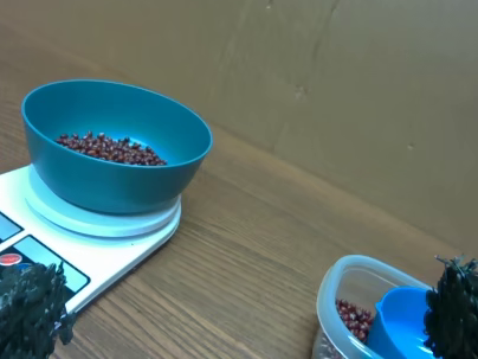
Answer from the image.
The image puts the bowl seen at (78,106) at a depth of 15.7 in.
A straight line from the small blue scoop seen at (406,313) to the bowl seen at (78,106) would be 14.4 in long.
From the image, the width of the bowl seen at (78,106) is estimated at 5.4 in.
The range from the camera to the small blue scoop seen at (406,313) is 12.1 in.
